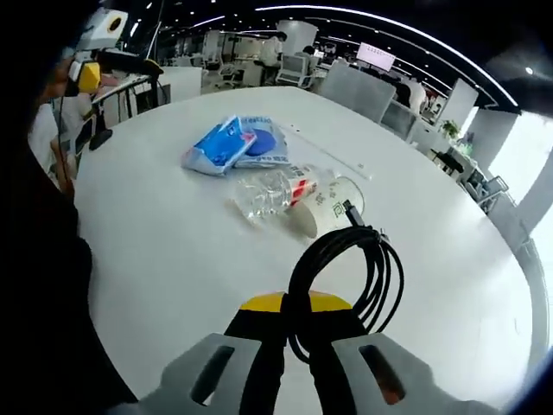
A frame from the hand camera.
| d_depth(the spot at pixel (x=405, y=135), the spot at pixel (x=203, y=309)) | 126.1 centimeters |
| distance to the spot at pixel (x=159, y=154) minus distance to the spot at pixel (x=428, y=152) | -191.8 centimeters |
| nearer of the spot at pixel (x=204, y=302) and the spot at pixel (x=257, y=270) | The spot at pixel (x=204, y=302) |
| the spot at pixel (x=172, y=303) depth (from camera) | 15.5 centimeters |
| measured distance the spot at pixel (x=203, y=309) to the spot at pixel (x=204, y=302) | 0.8 centimeters |
